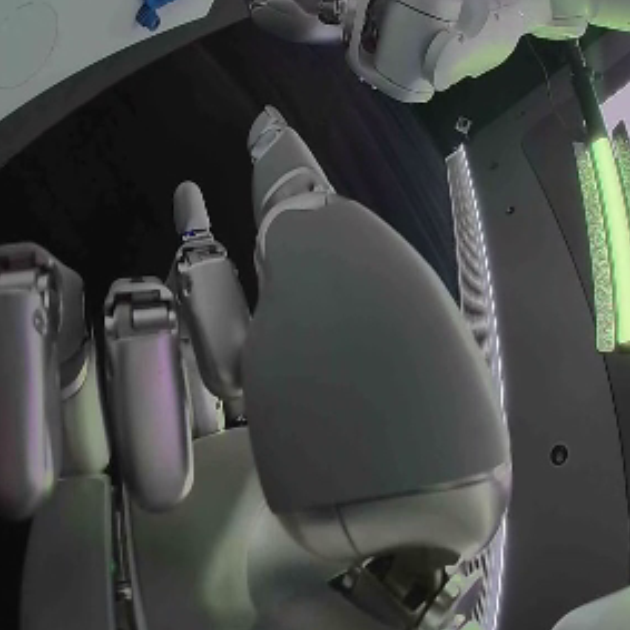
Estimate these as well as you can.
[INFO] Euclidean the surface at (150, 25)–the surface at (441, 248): 199 centimeters
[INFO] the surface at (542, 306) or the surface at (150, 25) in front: the surface at (150, 25)
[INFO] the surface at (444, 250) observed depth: 196 centimeters
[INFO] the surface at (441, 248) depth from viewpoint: 192 centimeters
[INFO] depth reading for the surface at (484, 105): 245 centimeters
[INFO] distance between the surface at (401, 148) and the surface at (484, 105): 141 centimeters
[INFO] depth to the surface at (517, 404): 130 centimeters
